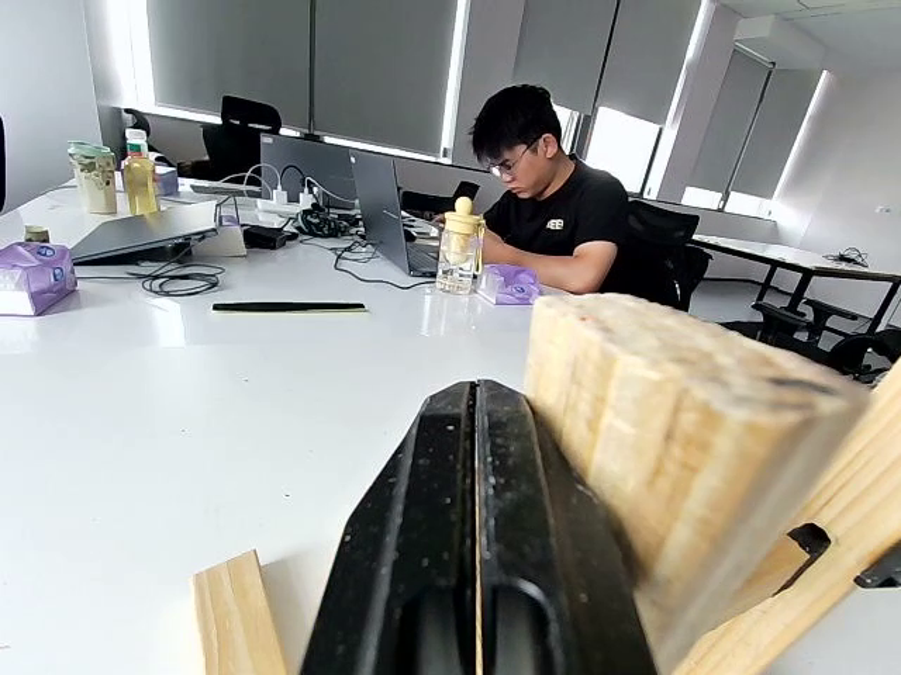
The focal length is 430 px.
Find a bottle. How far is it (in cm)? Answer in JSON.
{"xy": [461, 238], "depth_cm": 84.2}
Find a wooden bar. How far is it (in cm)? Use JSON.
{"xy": [701, 429], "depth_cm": 6.0}
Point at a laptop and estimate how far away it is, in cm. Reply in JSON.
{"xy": [373, 169], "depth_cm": 94.1}
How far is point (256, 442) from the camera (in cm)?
36.8
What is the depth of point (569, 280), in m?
1.046
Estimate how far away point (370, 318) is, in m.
0.676
